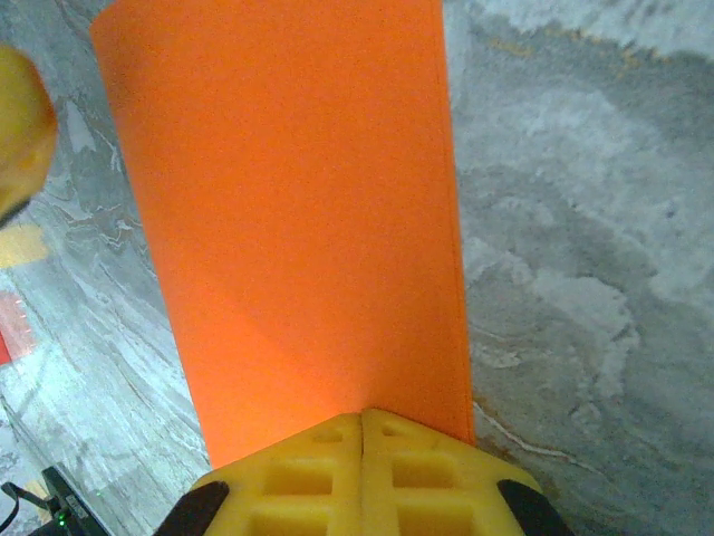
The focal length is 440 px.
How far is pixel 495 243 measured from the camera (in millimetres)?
63

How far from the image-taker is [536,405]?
0.067m

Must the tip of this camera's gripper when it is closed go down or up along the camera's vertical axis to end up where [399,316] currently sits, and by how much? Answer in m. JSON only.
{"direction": "up", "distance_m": 0.027}

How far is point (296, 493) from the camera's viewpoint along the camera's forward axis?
2.87 inches

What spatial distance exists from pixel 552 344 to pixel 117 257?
0.154 metres

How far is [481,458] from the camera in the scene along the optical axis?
7.0cm

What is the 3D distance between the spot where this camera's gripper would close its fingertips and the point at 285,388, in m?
0.026

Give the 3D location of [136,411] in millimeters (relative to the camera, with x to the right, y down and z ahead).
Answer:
(-105, 68, 205)

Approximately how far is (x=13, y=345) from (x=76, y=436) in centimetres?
13.3

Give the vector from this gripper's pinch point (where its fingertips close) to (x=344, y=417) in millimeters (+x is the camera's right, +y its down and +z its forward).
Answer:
(-4, -6, -7)

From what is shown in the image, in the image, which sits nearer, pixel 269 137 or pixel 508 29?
pixel 508 29

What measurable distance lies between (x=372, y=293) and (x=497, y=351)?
0.024 m

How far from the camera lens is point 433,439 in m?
0.077

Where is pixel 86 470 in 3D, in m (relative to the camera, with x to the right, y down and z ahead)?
(-0.214, 0.159, 0.340)

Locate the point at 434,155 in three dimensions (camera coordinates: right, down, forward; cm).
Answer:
(1.1, -1.7, 6.5)

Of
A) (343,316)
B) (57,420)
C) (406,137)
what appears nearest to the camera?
(406,137)

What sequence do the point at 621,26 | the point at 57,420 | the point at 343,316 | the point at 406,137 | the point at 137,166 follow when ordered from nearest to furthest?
the point at 621,26, the point at 406,137, the point at 343,316, the point at 137,166, the point at 57,420

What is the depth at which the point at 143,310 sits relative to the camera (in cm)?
16.0

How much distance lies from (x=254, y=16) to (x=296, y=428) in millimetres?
94

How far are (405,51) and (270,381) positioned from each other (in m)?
0.084

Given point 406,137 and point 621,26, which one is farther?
point 406,137

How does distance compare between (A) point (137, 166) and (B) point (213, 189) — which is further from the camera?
(A) point (137, 166)

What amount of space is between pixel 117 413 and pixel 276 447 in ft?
0.642

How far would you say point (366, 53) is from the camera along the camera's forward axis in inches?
2.65

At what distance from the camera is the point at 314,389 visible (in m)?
0.102

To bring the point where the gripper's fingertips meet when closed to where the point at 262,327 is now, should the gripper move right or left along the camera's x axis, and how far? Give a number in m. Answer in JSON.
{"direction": "left", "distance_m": 0.025}

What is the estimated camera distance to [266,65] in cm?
8.1
